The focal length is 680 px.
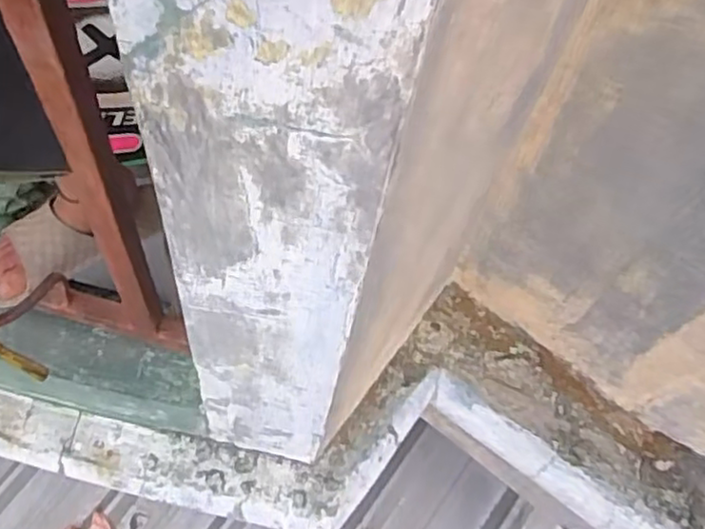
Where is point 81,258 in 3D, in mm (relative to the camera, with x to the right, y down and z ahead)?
(-334, -7, 805)

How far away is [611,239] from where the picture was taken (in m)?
0.820

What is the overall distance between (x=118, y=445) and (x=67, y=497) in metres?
1.028

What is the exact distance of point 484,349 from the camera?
42.49 inches

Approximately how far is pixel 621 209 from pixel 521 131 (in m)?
0.134

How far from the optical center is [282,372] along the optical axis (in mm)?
667

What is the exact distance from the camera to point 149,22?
0.289 m

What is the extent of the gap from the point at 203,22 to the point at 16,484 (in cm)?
186.3

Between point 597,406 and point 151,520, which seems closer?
point 597,406

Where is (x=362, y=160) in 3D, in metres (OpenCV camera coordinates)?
(0.004, -0.054, 0.354)

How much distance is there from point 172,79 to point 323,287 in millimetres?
210

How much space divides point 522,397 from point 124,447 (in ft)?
1.890

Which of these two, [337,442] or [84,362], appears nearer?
[84,362]

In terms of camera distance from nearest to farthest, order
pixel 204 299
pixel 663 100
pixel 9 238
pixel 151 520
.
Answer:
pixel 204 299 < pixel 663 100 < pixel 9 238 < pixel 151 520

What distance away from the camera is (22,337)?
0.842 m

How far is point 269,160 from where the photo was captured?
0.367 metres

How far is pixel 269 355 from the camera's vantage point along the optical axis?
2.070 ft

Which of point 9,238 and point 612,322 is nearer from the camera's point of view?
point 9,238

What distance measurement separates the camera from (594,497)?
1038 millimetres

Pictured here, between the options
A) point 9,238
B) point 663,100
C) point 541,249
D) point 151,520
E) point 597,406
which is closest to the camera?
point 663,100

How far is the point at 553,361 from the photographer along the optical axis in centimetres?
108.3

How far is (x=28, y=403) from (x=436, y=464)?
49.08 inches

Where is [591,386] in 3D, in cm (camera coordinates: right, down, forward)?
(33.2, 17.1, 106.9)
